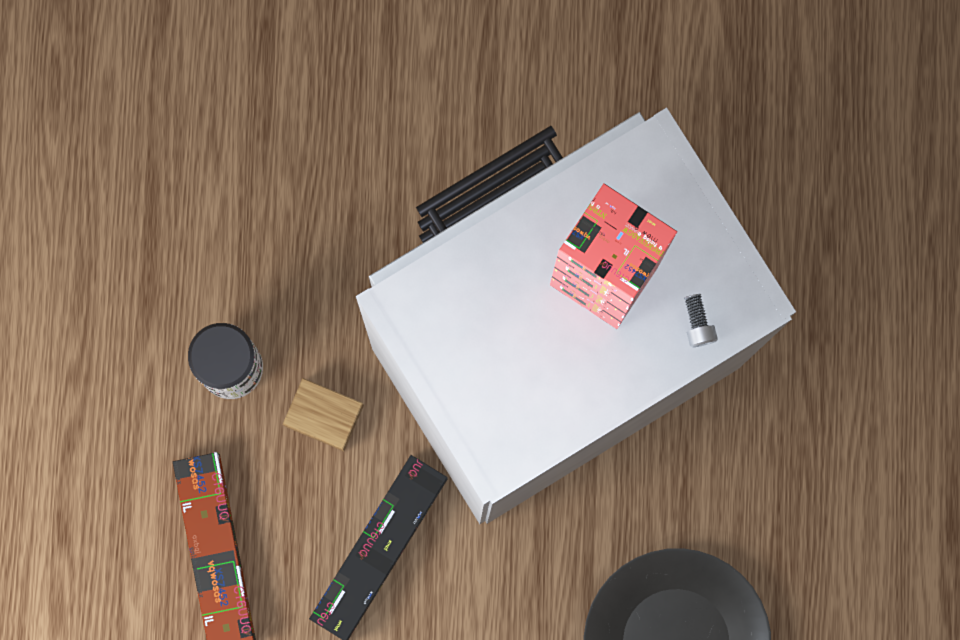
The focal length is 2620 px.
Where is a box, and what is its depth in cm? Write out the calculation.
Pixel: (611, 255)
Opposite edges: (572, 231), (648, 281)
Size in pixels = √((648 - 572)² + (281 - 231)²) = 91 px
Actual size ≈ 7.2 cm
Distance from the camera = focal length · actual size / size in pixels = 2620 · 7.2 / 91 = 207.3 cm
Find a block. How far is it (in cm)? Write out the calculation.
Pixel: (323, 414)
Opposite edges: (292, 401), (354, 427)
Size in pixels = √((354 - 292)² + (427 - 401)²) = 67 px
Actual size ≈ 6.9 cm
Distance from the camera = focal length · actual size / size in pixels = 2620 · 6.9 / 67 = 269.8 cm
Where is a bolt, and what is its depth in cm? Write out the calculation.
Pixel: (699, 323)
Opposite edges: (693, 295), (704, 345)
Size in pixels = √((704 - 693)² + (345 - 295)²) = 51 px
Actual size ≈ 4.5 cm
Distance from the camera = focal length · actual size / size in pixels = 2620 · 4.5 / 51 = 231.2 cm
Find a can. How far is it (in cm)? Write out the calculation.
Pixel: (225, 360)
Opposite edges: (202, 384), (248, 338)
Size in pixels = √((248 - 202)² + (384 - 338)²) = 65 px
Actual size ≈ 6.4 cm
Distance from the camera = focal length · actual size / size in pixels = 2620 · 6.4 / 65 = 258.0 cm
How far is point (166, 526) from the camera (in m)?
2.687
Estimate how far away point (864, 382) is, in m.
2.710
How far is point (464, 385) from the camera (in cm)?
226.7
